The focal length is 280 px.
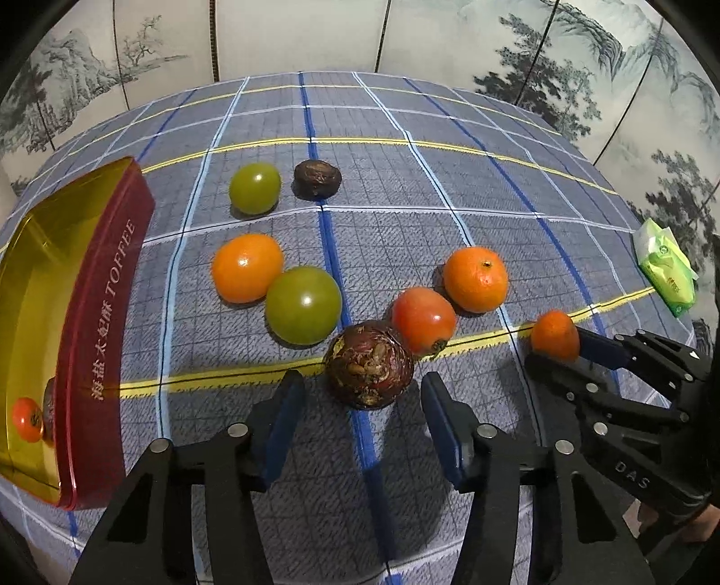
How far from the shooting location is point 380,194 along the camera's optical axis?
203 millimetres

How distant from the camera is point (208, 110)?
275 mm

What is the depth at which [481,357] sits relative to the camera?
14.6 cm

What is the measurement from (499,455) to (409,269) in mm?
125

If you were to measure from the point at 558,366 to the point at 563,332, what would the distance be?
0.072 ft

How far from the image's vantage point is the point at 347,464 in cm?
11.1

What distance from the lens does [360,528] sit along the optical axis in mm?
95

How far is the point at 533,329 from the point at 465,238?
85 millimetres

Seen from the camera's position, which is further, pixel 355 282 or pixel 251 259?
pixel 355 282

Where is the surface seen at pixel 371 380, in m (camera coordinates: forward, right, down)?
(0.104, 0.004, 0.029)

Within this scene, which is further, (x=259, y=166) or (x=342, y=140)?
(x=342, y=140)

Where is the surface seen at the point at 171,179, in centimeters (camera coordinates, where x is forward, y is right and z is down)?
(19.1, -17.4, -11.5)

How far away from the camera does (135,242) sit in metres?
0.144

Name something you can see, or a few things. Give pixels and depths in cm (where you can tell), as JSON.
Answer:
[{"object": "green tissue pack", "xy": [666, 270]}, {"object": "orange fruit", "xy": [248, 268], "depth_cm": 12.4}, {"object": "mandarin", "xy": [476, 279], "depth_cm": 13.8}, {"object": "red-orange fruit", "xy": [28, 419]}, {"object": "mottled brown fruit", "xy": [369, 365], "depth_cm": 10.4}]

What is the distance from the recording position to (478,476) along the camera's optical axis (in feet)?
0.201

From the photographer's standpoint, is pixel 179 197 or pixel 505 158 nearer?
pixel 179 197

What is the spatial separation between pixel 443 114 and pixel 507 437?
0.422 m

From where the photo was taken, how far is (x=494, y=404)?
5.24 inches
